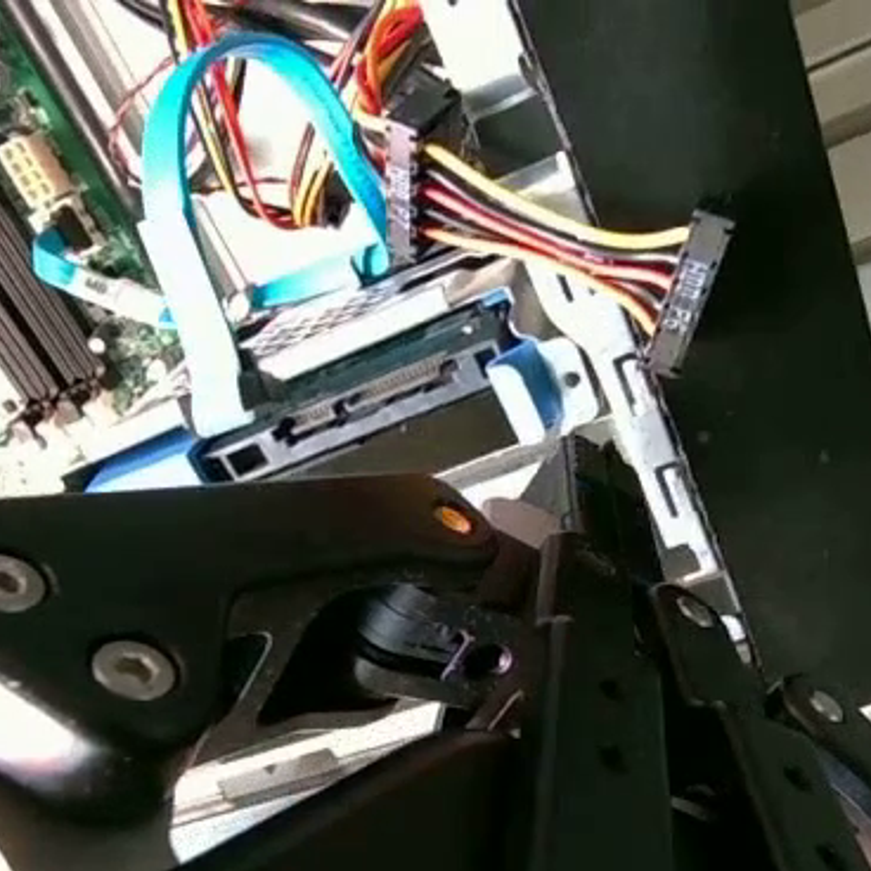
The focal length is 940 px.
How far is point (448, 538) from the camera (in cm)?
11.4
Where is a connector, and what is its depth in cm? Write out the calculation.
Position in the image: (711, 230)
Edge pixels: (660, 372), (715, 216)
Apparent size = sqrt((715 - 660)**2 + (372 - 216)**2) = 165 px
True size ~ 2.3 cm
Depth = focal length * true size / apparent size = 940 * 2.3 / 165 = 13.1 cm
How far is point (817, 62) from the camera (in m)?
0.283
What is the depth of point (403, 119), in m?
0.136
